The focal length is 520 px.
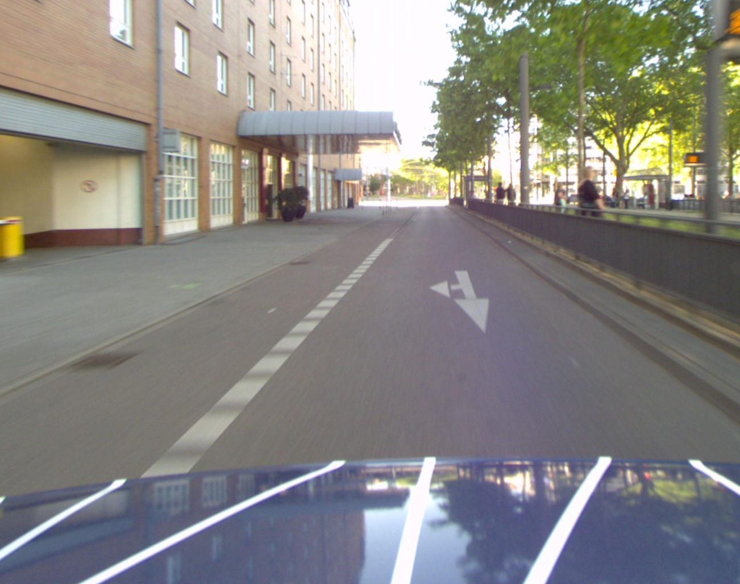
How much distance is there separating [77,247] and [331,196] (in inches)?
1373

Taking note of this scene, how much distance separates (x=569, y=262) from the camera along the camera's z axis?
31.4 feet

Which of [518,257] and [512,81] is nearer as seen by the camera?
[518,257]

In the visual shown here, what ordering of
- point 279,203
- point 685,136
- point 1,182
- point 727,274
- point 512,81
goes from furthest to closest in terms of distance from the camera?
1. point 685,136
2. point 279,203
3. point 512,81
4. point 1,182
5. point 727,274

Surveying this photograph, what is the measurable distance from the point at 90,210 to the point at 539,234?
1360 centimetres

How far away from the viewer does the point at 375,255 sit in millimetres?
14648

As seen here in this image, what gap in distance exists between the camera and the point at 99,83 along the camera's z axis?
1410 centimetres

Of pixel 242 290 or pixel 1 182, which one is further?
pixel 1 182

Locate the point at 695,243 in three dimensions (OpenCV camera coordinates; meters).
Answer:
(3.16, -0.44, 4.66)

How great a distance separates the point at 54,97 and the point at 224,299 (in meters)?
7.45

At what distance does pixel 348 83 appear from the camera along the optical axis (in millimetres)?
57635

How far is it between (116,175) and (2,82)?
602 cm

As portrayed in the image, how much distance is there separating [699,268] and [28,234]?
1801cm

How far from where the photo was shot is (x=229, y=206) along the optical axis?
24554 mm

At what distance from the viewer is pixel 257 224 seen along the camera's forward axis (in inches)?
1077

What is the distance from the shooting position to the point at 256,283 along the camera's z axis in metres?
11.0

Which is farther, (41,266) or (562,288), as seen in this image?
(41,266)

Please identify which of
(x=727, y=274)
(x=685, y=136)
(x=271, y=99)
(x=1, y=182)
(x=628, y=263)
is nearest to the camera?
(x=727, y=274)

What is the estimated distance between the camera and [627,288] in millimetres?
6990

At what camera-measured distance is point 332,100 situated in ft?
159

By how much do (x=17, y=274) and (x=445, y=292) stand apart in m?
9.65

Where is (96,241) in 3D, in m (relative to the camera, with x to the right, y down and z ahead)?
(-8.34, -1.71, 17.21)

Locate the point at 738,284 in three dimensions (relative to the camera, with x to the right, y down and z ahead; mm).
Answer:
(3099, -38, 4045)
